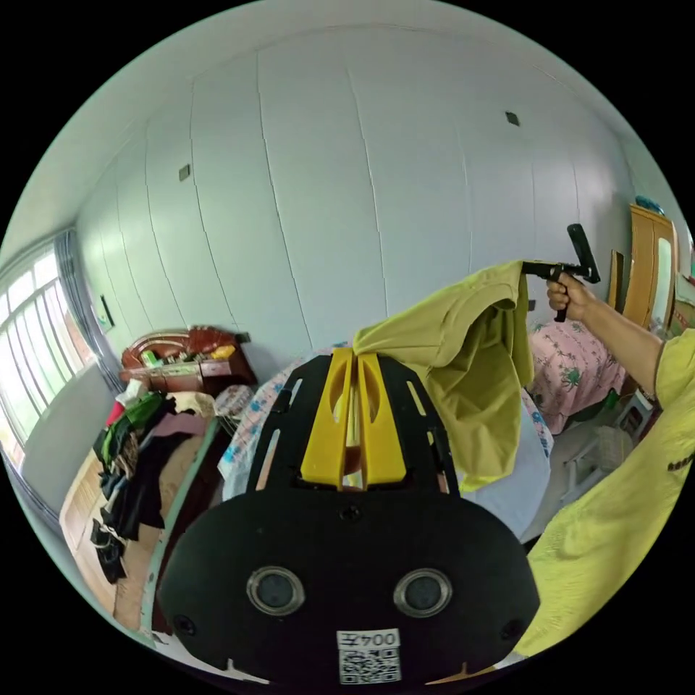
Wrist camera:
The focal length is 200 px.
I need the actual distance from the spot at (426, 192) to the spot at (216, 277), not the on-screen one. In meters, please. 1.694 m
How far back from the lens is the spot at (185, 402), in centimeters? 158.9 cm
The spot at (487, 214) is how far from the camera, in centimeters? 103.1 cm
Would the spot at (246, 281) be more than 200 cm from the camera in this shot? no
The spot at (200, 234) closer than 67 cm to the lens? no
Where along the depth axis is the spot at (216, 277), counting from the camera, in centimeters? 140.3 cm
